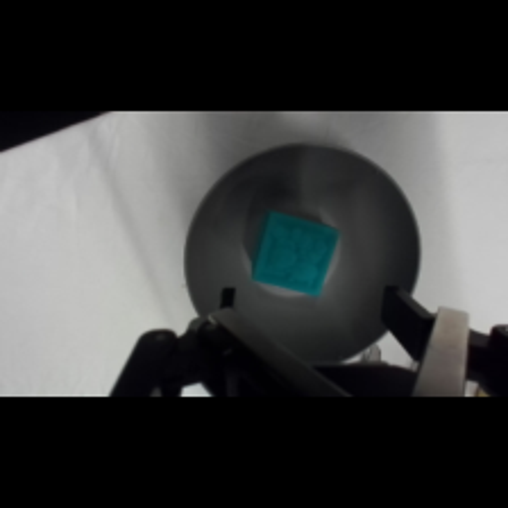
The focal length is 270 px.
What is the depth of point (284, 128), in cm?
23.5
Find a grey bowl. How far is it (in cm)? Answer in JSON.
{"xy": [377, 250], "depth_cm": 23.1}
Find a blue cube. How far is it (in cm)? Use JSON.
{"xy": [295, 255], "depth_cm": 22.0}
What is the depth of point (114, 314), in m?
0.271
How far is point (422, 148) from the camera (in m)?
0.239
